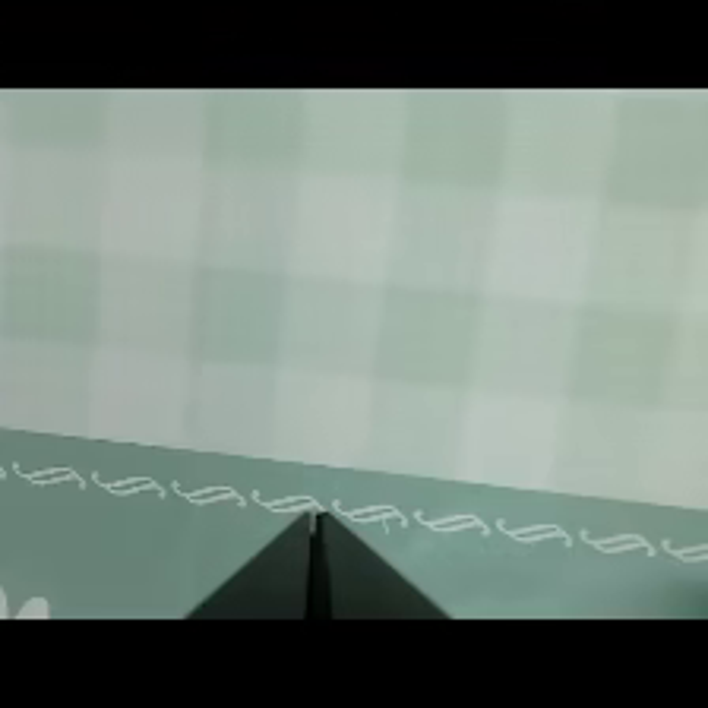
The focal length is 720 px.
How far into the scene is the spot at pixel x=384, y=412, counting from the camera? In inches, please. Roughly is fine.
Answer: 13 inches.
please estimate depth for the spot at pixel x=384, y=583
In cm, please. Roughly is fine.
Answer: 15 centimetres.
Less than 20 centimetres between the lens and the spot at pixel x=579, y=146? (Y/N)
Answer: N.
